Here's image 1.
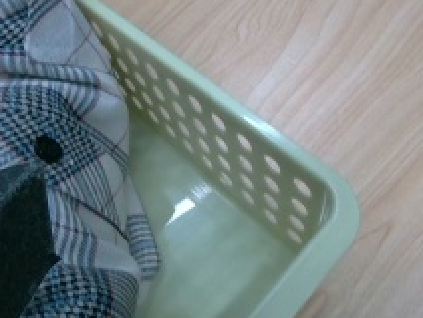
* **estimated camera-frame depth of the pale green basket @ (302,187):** 16.1 centimeters
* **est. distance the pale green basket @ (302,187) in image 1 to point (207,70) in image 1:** 15.0 centimeters
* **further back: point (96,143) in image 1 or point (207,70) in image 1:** Point (207,70) in image 1
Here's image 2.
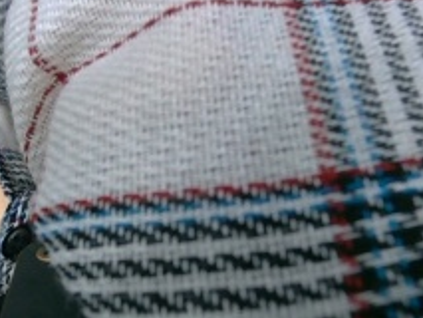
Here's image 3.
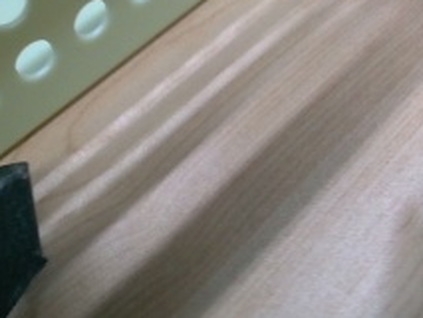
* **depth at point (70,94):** 10.5 centimeters
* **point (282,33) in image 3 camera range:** 12.2 centimeters
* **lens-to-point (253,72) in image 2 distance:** 5.4 centimeters
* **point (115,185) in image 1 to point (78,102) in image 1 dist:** 4.1 centimeters
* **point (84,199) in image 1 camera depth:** 17.0 centimeters
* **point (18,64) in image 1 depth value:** 17.4 centimeters
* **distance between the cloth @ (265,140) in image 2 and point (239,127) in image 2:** 0.3 centimeters
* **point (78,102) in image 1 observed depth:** 18.5 centimeters
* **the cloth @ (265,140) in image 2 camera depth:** 5.3 centimeters
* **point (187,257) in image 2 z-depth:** 5.1 centimeters
